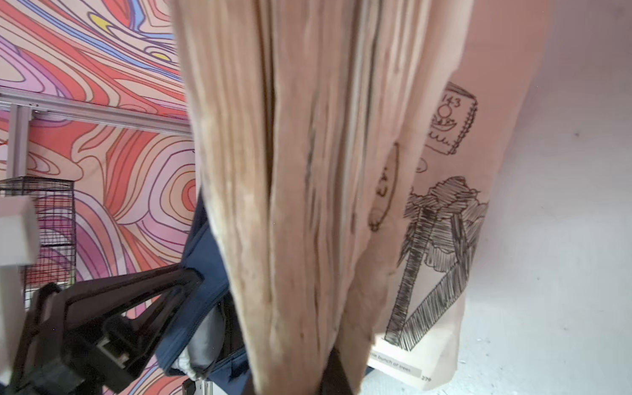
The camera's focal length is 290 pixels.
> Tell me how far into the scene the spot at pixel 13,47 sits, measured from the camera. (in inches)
18.8 in.
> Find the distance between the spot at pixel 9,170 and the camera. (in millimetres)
562 mm.
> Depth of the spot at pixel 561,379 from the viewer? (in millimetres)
175 mm.
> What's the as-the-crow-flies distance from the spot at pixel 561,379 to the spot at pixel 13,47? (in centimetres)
83.4 cm.
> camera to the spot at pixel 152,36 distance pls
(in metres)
0.496 m.
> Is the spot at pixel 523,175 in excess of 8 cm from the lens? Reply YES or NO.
YES.
